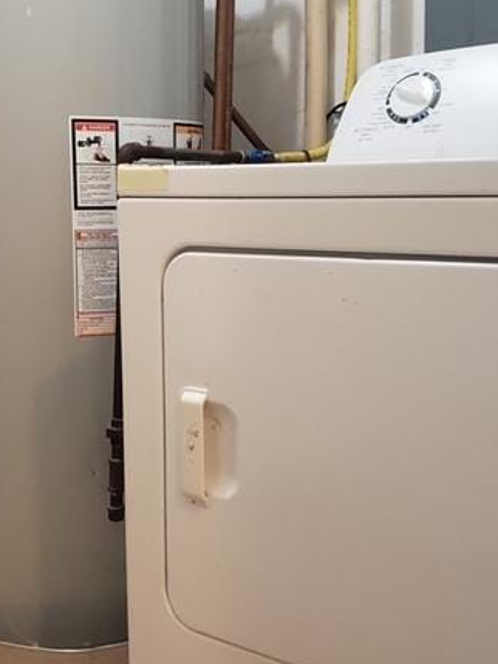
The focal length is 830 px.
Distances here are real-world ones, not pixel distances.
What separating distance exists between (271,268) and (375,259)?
122 millimetres

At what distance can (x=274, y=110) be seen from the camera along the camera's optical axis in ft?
6.01

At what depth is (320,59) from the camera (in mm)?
1634

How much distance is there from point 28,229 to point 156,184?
49 cm

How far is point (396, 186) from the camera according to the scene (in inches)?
32.3

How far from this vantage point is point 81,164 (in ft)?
4.50

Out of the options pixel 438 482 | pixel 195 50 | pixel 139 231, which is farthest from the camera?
pixel 195 50

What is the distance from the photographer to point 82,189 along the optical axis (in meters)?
1.38

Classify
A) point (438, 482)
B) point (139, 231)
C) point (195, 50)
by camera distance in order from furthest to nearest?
point (195, 50)
point (139, 231)
point (438, 482)

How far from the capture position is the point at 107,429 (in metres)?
1.45

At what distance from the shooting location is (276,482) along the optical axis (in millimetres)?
945

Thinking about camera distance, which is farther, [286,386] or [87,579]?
[87,579]

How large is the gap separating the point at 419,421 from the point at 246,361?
21 cm

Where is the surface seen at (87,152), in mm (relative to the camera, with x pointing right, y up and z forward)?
(-269, 298, 1370)

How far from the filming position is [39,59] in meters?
1.34

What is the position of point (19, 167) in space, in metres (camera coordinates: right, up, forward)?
(-0.38, 0.27, 1.37)

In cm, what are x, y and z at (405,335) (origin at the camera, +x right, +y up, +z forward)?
(16, 0, 84)

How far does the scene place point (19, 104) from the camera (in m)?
1.35

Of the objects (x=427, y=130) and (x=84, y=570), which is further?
(x=84, y=570)

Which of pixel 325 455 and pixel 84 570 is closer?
pixel 325 455

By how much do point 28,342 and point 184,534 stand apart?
1.81 ft

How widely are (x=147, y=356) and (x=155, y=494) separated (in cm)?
17

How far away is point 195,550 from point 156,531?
2.4 inches
